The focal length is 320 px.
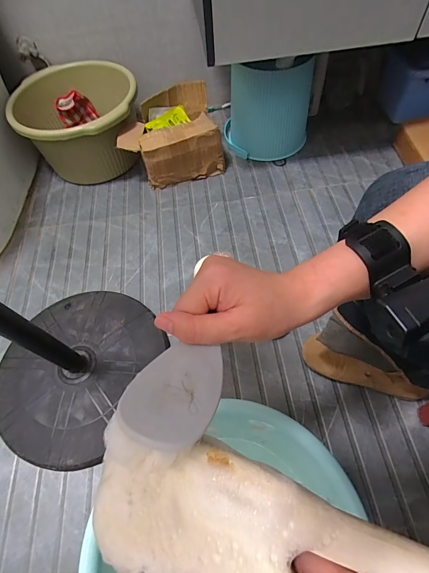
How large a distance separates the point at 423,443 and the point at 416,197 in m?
0.547

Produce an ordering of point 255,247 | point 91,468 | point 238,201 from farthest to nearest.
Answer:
point 238,201
point 255,247
point 91,468

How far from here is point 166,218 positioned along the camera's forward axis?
93.0cm

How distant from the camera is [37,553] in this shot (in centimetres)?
55.0

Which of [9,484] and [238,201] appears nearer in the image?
[9,484]

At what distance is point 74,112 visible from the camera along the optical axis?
1067 millimetres

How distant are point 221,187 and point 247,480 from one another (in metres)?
0.904

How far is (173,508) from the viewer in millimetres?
159

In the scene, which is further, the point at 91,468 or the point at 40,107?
the point at 40,107

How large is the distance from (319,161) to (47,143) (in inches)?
31.96

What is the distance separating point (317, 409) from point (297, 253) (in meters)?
0.383

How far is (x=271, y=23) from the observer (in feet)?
1.727

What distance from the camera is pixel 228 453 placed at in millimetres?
175

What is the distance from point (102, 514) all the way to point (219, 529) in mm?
62

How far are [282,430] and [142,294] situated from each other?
1.509 ft

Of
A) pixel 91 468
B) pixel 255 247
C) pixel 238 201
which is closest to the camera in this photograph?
pixel 91 468

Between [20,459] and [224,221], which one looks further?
[224,221]

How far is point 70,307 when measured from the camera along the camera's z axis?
759mm

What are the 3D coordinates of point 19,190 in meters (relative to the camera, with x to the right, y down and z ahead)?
(-0.601, -0.295, 0.984)

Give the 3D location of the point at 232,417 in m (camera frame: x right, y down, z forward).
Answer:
(0.031, 0.223, 0.542)

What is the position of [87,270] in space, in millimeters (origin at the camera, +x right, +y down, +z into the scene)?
(-338, -41, 848)

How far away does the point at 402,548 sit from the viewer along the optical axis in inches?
6.43

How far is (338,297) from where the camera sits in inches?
9.37
